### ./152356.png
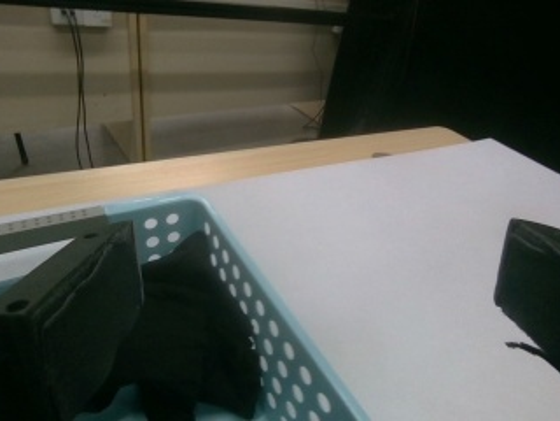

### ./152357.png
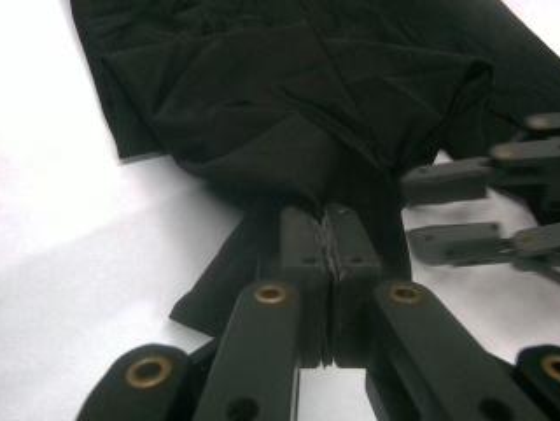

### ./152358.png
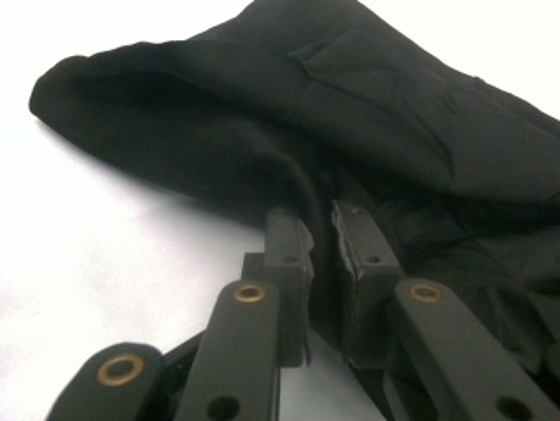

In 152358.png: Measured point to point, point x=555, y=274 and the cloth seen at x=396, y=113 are 8 centimeters apart.
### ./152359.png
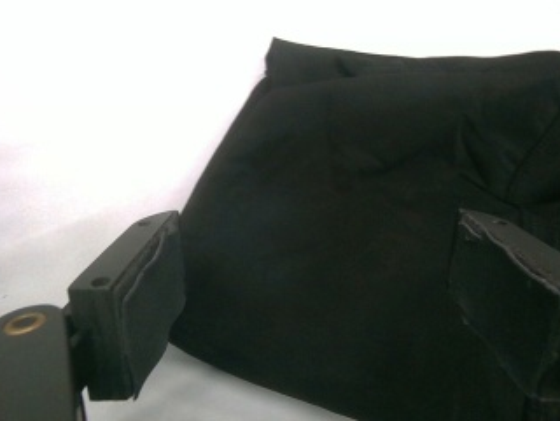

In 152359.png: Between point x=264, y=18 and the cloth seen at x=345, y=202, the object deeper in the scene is point x=264, y=18.
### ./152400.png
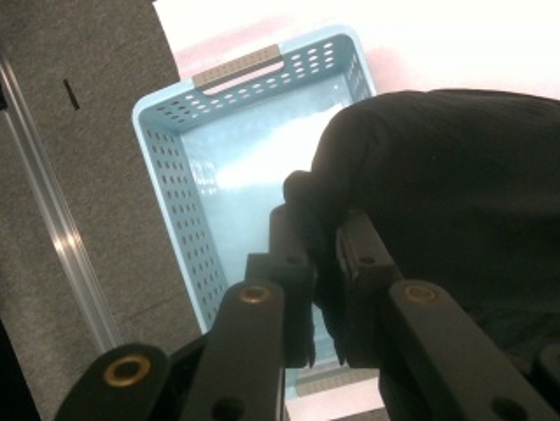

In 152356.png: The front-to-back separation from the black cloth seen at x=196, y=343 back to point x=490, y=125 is 98 centimeters.
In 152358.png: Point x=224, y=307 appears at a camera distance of 7 centimeters.
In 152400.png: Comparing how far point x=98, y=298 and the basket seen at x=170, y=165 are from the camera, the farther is point x=98, y=298.
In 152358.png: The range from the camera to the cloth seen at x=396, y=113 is 13 centimeters.
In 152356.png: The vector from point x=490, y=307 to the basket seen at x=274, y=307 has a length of 25 centimeters.
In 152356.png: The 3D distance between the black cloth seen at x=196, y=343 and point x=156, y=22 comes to 136 centimeters.
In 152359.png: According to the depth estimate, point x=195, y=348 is 12 centimeters from the camera.
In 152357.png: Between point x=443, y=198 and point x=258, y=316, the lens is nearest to point x=258, y=316.
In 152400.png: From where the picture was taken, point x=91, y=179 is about 110 centimeters away.
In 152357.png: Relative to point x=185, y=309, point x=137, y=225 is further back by 2 centimeters.
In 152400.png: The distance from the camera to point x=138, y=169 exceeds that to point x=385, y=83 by 69 centimeters.
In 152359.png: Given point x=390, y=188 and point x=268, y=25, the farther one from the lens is point x=268, y=25.
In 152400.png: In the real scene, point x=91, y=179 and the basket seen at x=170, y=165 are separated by 85 centimeters, point to point.
